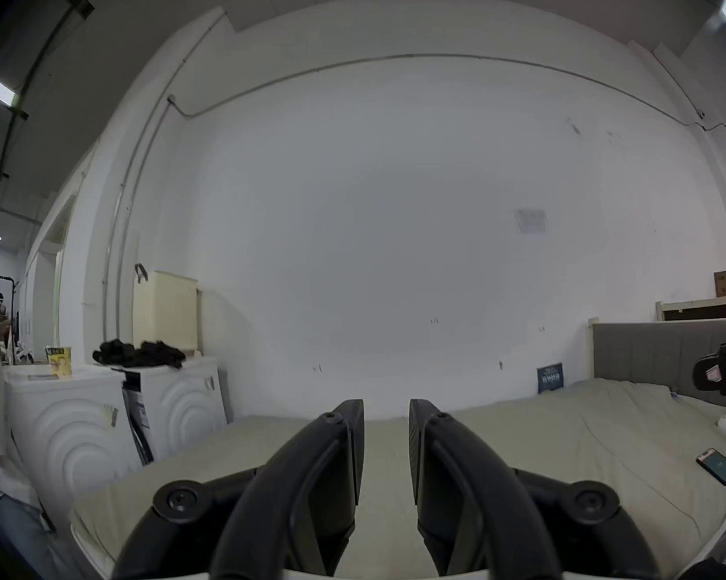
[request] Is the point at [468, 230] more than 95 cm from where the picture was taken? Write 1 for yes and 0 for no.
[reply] 1
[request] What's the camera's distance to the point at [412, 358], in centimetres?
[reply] The point at [412, 358] sits about 126.4 cm away.
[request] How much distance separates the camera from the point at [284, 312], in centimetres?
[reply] Roughly 141.9 cm.
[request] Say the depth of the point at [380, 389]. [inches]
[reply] Depth: 50.0 in.
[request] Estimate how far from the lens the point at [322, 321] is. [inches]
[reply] 54.1 in, roughly.
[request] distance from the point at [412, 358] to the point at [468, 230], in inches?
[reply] 30.4 in
